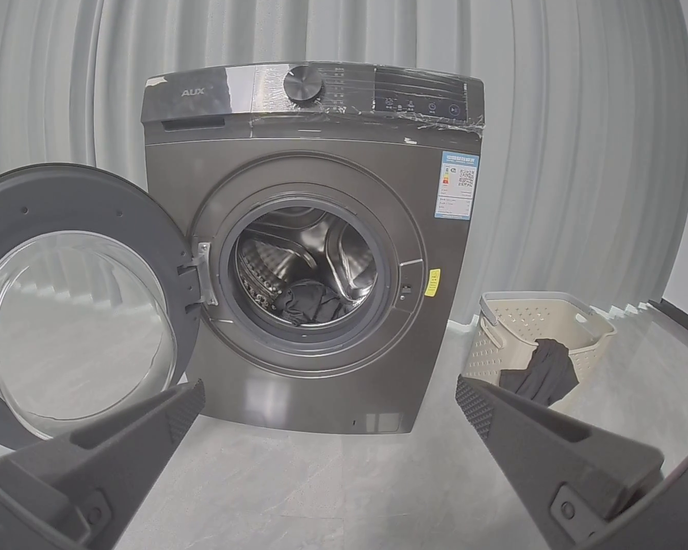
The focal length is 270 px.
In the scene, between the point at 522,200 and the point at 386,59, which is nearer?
the point at 386,59

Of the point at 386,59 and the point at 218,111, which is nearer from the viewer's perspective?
the point at 218,111

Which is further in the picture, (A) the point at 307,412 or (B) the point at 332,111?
(A) the point at 307,412

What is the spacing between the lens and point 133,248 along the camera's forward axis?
0.324m

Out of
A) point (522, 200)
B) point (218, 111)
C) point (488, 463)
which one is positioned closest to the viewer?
point (218, 111)

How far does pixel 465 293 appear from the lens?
1.147 meters

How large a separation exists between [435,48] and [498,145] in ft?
1.419

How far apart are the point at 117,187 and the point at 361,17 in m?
0.967

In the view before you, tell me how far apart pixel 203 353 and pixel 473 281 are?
3.457ft

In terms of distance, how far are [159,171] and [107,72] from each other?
876 mm

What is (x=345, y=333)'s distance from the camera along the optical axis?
1.795ft

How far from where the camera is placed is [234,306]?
20.15 inches

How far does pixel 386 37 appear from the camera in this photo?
704 mm

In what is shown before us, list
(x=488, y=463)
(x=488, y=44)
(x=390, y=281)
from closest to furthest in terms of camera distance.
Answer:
(x=390, y=281)
(x=488, y=463)
(x=488, y=44)

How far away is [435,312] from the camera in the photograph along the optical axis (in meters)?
0.515

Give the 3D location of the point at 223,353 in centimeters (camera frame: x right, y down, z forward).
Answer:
(-26.7, 18.0, 55.6)

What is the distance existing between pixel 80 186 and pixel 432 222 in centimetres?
52.6

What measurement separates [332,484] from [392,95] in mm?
808

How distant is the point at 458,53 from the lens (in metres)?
0.719

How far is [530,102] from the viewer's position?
0.809 meters

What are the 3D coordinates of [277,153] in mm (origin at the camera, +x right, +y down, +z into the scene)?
(-105, -191, 388)

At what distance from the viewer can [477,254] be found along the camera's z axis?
3.509ft

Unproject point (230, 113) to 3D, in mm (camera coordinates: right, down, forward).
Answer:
(-175, -250, 347)
